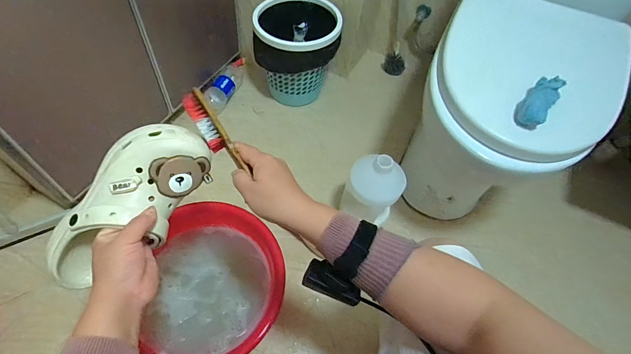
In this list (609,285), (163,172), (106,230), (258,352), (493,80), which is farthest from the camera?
(493,80)

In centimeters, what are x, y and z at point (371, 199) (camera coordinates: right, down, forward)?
(12.9, 5.2, 77.0)

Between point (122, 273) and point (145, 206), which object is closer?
point (122, 273)

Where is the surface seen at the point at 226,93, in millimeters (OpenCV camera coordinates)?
(-307, -284, 1094)

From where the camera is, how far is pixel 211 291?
0.720 metres

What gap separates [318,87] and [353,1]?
282 millimetres

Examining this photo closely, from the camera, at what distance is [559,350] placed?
278 millimetres

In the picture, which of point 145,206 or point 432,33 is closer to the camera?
point 145,206

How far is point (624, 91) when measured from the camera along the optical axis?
647 millimetres

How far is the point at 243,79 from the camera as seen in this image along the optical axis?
115.6 cm

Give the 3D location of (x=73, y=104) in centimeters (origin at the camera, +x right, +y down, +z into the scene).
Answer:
(-58.8, -17.7, 75.2)

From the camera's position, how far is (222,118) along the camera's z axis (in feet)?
3.655

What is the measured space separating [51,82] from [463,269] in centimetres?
90.1

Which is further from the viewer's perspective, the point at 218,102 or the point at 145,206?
the point at 218,102

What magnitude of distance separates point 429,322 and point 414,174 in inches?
24.20

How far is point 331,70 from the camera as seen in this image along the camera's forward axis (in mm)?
1211

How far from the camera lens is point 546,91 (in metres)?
0.580

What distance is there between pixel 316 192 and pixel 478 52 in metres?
0.720

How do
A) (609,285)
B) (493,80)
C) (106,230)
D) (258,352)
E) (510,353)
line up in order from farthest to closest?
1. (493,80)
2. (609,285)
3. (258,352)
4. (106,230)
5. (510,353)

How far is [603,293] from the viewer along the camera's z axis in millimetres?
932

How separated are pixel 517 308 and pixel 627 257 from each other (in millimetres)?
864

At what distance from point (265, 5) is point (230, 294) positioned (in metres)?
0.815

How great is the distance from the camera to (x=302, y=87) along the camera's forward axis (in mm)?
1067
